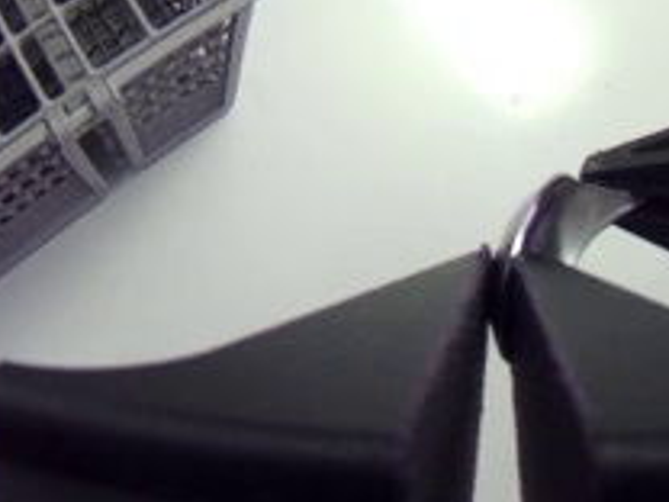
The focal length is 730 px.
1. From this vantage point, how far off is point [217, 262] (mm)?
About 282 mm.
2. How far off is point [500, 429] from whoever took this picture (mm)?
About 293 mm.
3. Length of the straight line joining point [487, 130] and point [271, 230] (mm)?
About 101 mm.
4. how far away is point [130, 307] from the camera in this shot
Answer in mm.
About 275 mm.
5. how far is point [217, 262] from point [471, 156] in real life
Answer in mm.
About 114 mm.
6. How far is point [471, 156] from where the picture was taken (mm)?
About 302 mm.
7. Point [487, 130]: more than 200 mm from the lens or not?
Yes.
